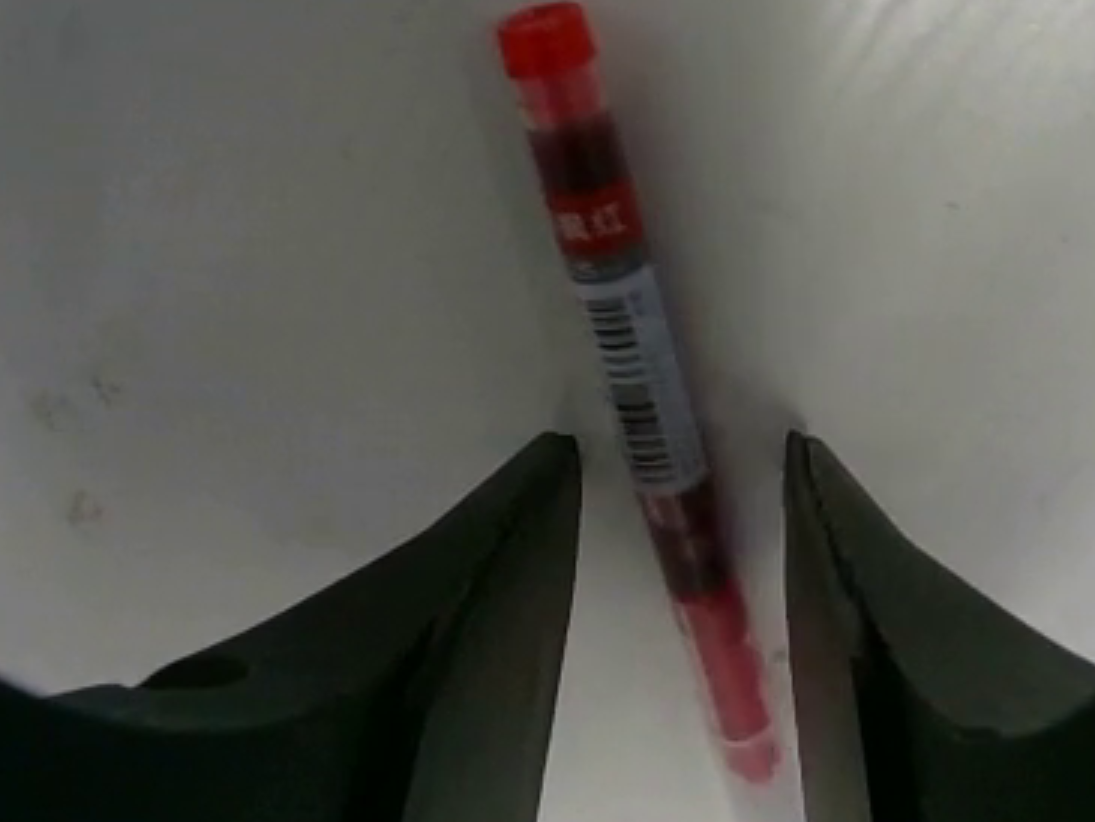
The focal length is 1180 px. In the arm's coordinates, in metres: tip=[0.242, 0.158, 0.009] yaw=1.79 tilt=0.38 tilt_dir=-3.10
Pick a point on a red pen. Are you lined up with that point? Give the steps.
Red pen: pixel (616, 295)
Going straight down, the gripper lands at: (677, 463)
Error right in the picture ≈ -0.006 m
Error up in the picture ≈ 0.027 m
Picture right, in the arm's axes = (cos(yaw), sin(yaw)) = (cos(1.79), sin(1.79)) = (-0.217, 0.976)
Picture up, in the arm's axes = (-sin(yaw), cos(yaw)) = (-0.976, -0.217)
Move = error right × picture right + error up × picture up = -0.006 × (-0.217, 0.976) + 0.027 × (-0.976, -0.217) = (-0.025, -0.012) m
Target = tip + move = (0.242, 0.158) + (-0.025, -0.012) = (0.217, 0.146) m
Distance to move = √((-0.025)² + (-0.012)²) = 0.028 m
Lined up (within 0.02 m)? 0.028 ≥ 0.02, so no
